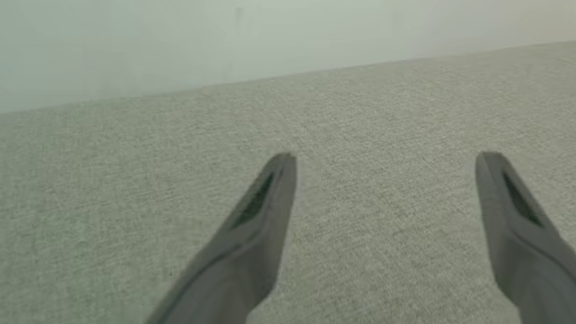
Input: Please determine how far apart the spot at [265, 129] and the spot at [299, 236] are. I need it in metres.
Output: Close to 0.086 metres.
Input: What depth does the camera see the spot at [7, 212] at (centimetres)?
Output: It's about 18.2 centimetres away.
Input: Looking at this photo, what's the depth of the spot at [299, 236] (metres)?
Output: 0.175 metres.
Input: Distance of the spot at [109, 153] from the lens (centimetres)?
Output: Its depth is about 21.9 centimetres.
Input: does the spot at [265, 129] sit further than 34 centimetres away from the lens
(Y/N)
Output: N.
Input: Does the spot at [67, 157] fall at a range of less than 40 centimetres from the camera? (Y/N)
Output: Y.
